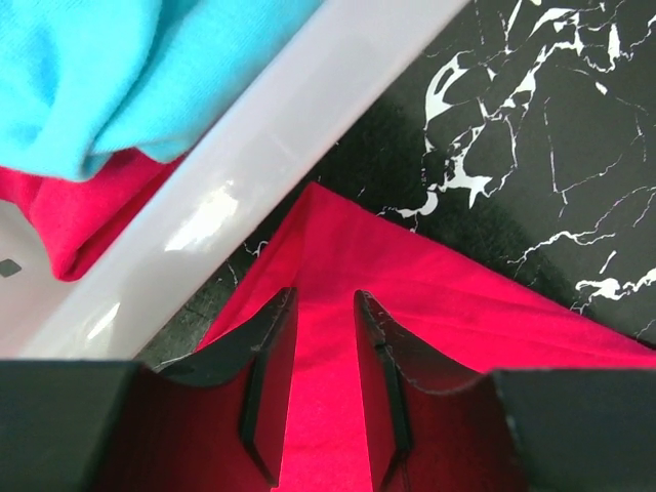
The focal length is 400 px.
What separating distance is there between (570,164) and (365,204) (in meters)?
0.088

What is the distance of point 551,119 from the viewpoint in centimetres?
16.1

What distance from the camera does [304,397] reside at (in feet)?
0.597

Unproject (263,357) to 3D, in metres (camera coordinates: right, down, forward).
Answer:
(-0.014, 0.023, 0.084)

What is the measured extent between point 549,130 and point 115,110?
0.516ft

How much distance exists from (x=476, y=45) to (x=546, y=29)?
0.093 ft

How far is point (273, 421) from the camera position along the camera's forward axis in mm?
97

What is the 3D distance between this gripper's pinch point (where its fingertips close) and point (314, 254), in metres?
0.020

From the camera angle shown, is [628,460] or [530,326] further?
[530,326]

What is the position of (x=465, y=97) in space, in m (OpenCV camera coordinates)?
(0.054, -0.060, 0.158)

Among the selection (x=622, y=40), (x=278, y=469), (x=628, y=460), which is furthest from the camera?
(x=622, y=40)

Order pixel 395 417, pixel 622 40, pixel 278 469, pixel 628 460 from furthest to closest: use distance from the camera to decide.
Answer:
1. pixel 622 40
2. pixel 278 469
3. pixel 395 417
4. pixel 628 460

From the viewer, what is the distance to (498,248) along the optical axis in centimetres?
17.2

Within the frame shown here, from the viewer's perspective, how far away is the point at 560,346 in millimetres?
174

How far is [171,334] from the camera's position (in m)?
0.173

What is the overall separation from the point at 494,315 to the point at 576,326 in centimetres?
3.9

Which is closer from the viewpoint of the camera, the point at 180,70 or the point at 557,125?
the point at 180,70

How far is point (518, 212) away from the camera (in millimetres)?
169

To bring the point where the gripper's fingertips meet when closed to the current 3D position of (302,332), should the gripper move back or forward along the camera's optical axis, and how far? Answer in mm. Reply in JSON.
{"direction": "forward", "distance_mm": 25}

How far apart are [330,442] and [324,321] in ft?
0.204

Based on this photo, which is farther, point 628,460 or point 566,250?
point 566,250

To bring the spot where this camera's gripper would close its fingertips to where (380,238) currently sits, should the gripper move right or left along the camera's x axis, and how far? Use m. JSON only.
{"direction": "right", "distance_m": 0.022}

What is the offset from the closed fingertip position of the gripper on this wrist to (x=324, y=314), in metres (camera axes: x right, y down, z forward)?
(0.000, 0.008, 0.020)

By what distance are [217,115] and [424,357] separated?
0.237ft

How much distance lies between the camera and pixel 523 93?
0.519ft

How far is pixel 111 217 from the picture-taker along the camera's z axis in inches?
4.30

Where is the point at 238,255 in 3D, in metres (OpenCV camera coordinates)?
(-0.038, 0.002, 0.167)
